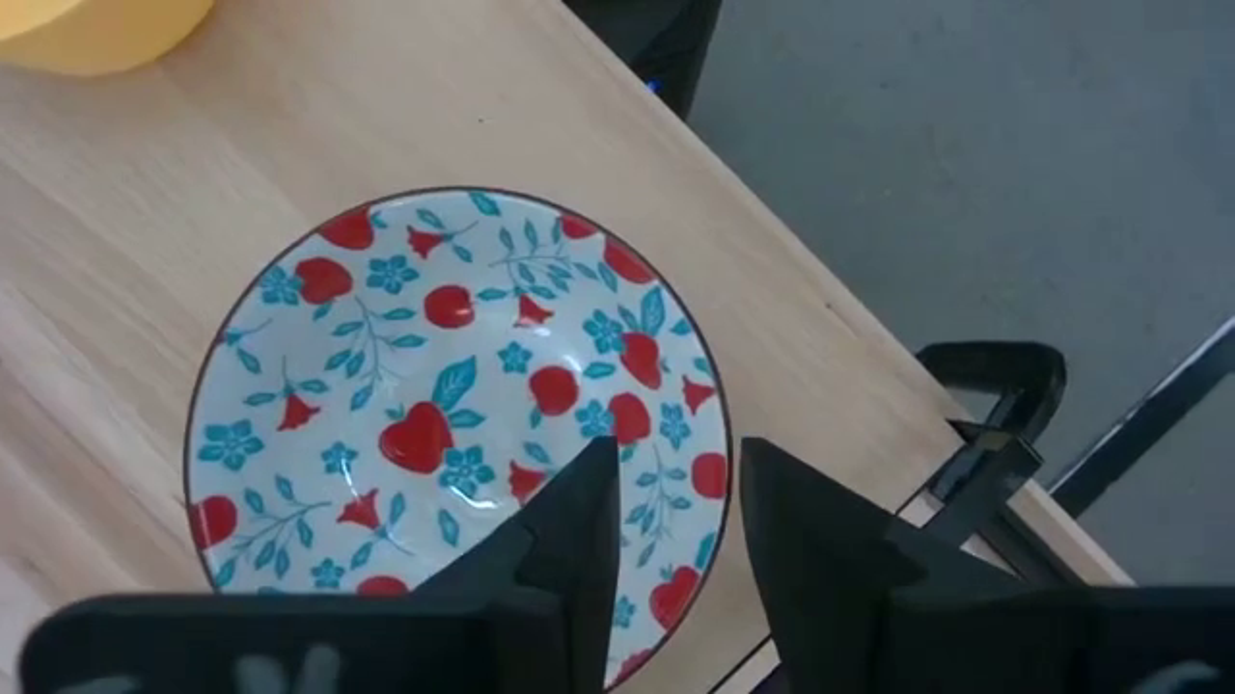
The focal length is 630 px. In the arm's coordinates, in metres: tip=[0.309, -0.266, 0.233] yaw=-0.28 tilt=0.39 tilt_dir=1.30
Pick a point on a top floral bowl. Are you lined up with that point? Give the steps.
Top floral bowl: at (460, 336)
Spot straight below the gripper: (652, 416)
Offset right in the picture ≈ -0.053 m
Offset up in the picture ≈ 0.023 m
Picture right, in the arm's axes = (cos(yaw), sin(yaw)) = (cos(-0.28), sin(-0.28)) = (0.961, -0.276)
Picture up, in the arm's axes = (-sin(yaw), cos(yaw)) = (0.276, 0.961)
Move = offset right × picture right + offset up × picture up = -0.053 × (0.961, -0.276) + 0.023 × (0.276, 0.961) = (-0.045, 0.037) m
Target = tip + move = (0.309, -0.266) + (-0.045, 0.037) = (0.264, -0.229) m
Distance to move = √((-0.045)² + 0.037²) = 0.058 m
Lined up (within 0.02 m)? 0.058 ≥ 0.02, so no
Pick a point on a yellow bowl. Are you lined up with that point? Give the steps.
Yellow bowl: at (70, 37)
Spot straight below the gripper: (652, 416)
Offset right in the picture ≈ -0.165 m
Offset up in the picture ≈ 0.107 m
Picture right, in the arm's axes = (cos(yaw), sin(yaw)) = (cos(-0.28), sin(-0.28)) = (0.961, -0.276)
Picture up, in the arm's axes = (-sin(yaw), cos(yaw)) = (0.276, 0.961)
Move = offset right × picture right + offset up × picture up = -0.165 × (0.961, -0.276) + 0.107 × (0.276, 0.961) = (-0.129, 0.148) m
Target = tip + move = (0.309, -0.266) + (-0.129, 0.148) = (0.180, -0.118) m
Distance to move = √((-0.129)² + 0.148²) = 0.196 m
Lined up (within 0.02 m)? 0.196 ≥ 0.02, so no
